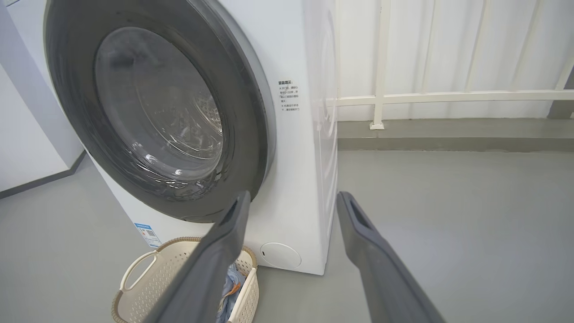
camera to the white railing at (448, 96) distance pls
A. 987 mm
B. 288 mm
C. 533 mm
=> A.
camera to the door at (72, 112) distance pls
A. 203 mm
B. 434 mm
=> B.
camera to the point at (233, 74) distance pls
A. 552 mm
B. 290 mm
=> B.
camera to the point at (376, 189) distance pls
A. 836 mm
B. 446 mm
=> A.
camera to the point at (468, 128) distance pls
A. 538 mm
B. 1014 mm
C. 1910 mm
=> B.
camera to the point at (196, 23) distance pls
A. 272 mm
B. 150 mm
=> A.
